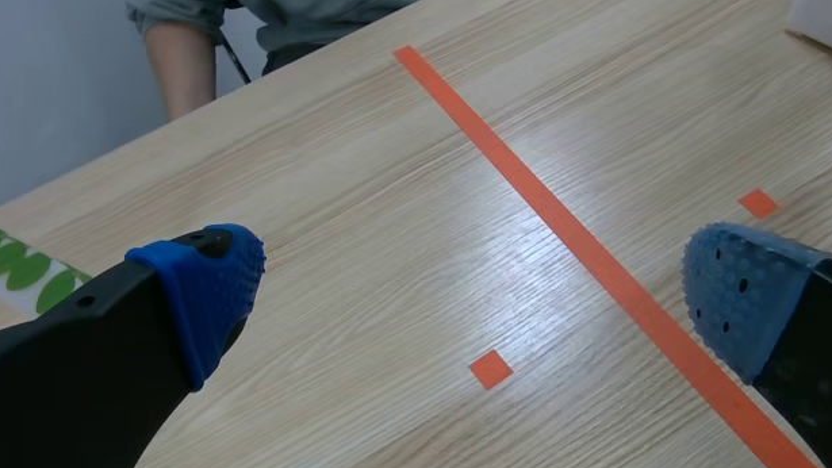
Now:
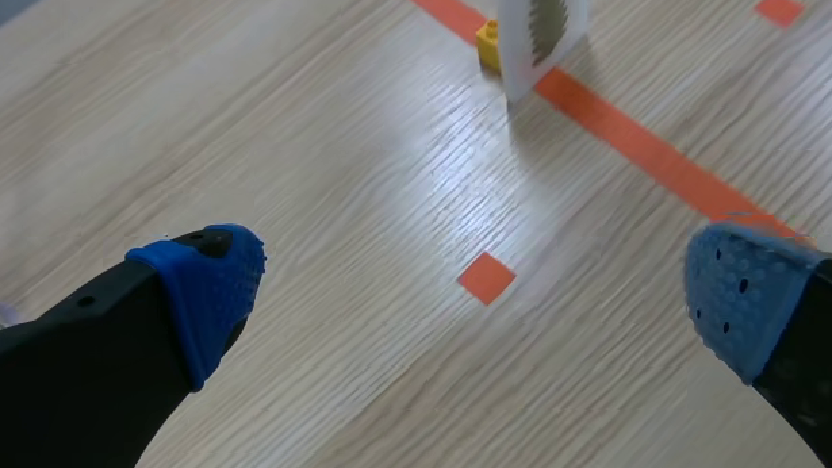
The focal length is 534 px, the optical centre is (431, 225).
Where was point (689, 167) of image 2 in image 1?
[661, 314]
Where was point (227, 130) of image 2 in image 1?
[327, 221]
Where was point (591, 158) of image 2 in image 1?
[588, 294]
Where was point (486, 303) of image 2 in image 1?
[486, 388]
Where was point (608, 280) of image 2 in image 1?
[581, 389]
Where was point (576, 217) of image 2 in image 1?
[567, 336]
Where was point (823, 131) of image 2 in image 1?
hidden
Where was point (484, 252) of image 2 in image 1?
[493, 349]
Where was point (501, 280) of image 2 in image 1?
[501, 373]
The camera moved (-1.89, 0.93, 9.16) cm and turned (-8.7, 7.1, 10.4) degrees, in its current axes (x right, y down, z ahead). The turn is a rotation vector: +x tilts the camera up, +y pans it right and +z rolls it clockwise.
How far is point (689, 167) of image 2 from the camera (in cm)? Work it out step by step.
In image 1: (661, 314)
Lens distortion: small
Corrected for the turn = (661, 314) rotated by (8.7, -7.1, -10.4) degrees = (589, 196)
Shift in x = 589 − 689 = -100 px
Pixels from centre = 589 − 431 = 158 px
Depth = (focal length × move right − pixels from centre × move ahead) / shift = (534 × (-1.89) − 158 × 9.16) / (-100) = (-1009.26 − 1447.28) / (-100) = -2456.54 / (-100) = 24.6 cm
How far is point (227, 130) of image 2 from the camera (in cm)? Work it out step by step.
In image 1: (327, 221)
Lens distortion: small
Corrected for the turn = (327, 221) rotated by (8.7, -7.1, -10.4) degrees = (249, 164)
Shift in y = 164 − 130 = 34 px
Pixels from centre = 164 − 225 = -61 px
Depth = (focal length × move down − pixels from centre × move ahead) / shift = (534 × 0.93 − (-61) × 9.16) / 34 = (496.62 − (-558.76)) / 34 = 1055.38 / 34 = 31.0 cm
